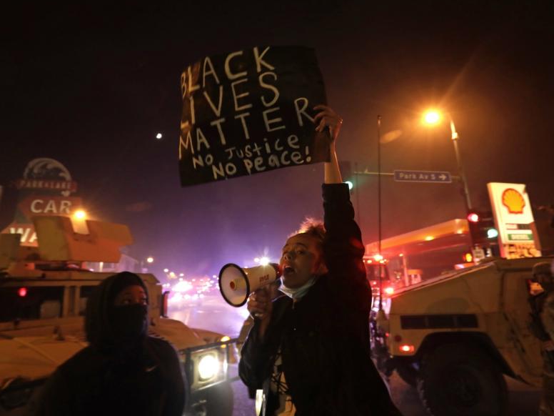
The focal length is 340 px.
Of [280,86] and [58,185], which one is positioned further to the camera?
[58,185]

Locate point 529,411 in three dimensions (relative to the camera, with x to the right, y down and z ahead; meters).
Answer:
(3.93, 3.19, 5.58)

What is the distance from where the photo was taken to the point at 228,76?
3.03 meters

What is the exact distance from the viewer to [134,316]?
184 cm

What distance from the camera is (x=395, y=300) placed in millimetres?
5922

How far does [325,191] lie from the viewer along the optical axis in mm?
2073

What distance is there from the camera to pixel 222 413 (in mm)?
4553

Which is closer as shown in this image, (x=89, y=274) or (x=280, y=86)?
(x=280, y=86)

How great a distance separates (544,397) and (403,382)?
3.79 metres

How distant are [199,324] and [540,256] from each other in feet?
54.5

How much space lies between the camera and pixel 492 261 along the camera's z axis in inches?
213

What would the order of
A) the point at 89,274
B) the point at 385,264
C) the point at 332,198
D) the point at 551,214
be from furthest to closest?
the point at 385,264 → the point at 551,214 → the point at 89,274 → the point at 332,198

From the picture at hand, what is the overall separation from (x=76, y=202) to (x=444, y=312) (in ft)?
75.0

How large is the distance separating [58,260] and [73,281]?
1.29ft

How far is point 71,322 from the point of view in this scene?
4467 mm

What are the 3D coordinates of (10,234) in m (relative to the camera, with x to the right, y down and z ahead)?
(-3.71, 0.36, 4.40)

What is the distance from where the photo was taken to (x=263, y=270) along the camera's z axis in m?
1.90

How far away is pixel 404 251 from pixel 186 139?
29341 millimetres

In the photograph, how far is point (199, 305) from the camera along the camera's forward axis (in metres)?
38.0

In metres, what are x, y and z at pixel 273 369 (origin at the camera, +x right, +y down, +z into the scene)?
(-0.02, 0.86, 1.79)

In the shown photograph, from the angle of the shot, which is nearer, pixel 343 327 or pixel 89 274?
pixel 343 327

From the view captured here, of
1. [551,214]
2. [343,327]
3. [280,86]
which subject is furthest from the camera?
[551,214]

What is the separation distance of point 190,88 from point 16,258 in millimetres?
3450
